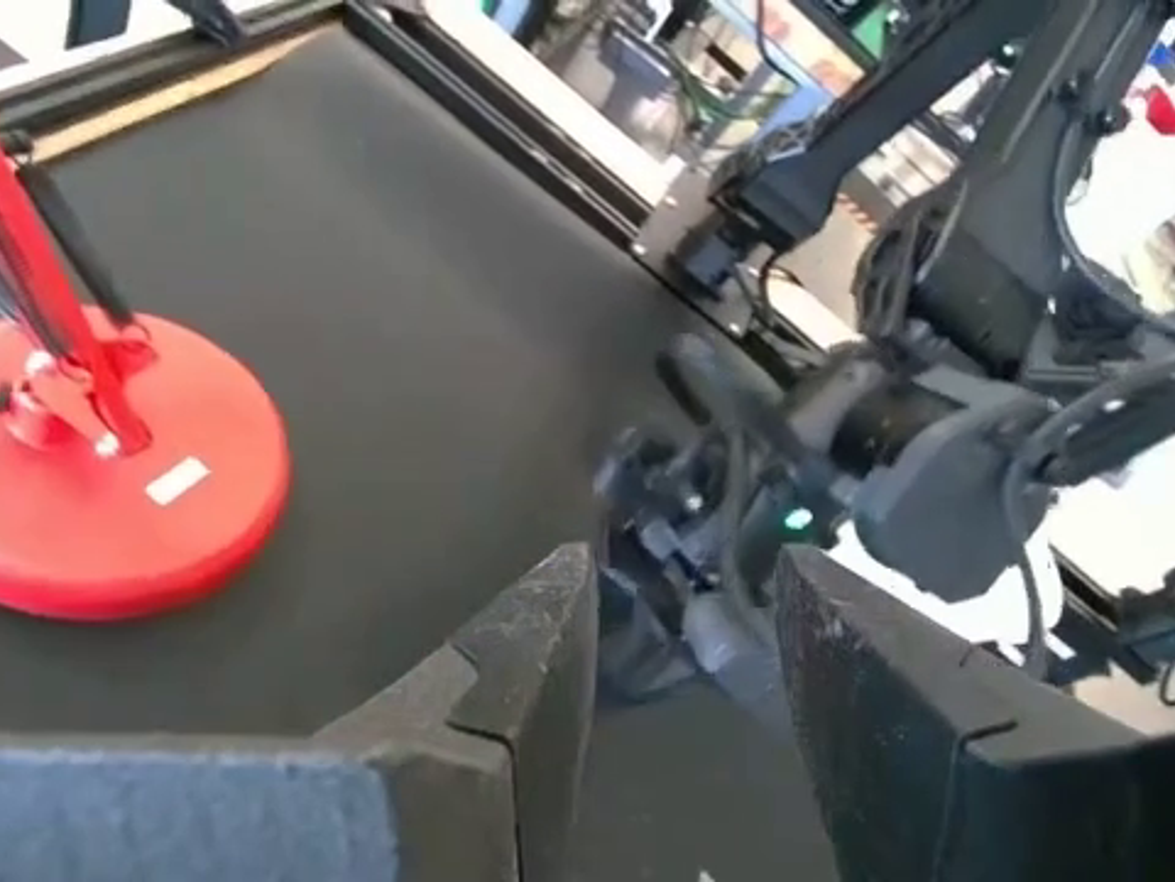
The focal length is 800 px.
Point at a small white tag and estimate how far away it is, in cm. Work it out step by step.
Location: (189, 469)
Opposite edges: (153, 497), (201, 464)
Size in the image = sqrt((201 - 153)^2 + (497 - 464)^2) = 58 px
True size: about 2.4 cm
Depth = focal length * true size / size in the image = 800 * 2.4 / 58 = 33.1 cm
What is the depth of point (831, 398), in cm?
32.7
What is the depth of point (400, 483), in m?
0.445
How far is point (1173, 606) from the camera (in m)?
0.795
